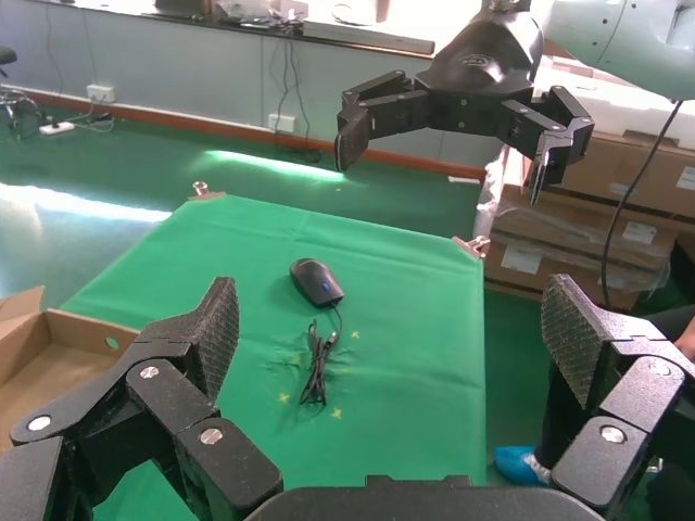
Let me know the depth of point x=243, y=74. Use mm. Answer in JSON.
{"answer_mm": 2801}
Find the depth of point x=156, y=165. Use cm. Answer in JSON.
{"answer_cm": 254}
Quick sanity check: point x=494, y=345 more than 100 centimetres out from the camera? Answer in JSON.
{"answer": true}
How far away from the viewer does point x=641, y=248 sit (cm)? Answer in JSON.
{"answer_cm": 150}
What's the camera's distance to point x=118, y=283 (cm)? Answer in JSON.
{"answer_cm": 68}
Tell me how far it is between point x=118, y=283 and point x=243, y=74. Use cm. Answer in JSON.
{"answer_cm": 243}
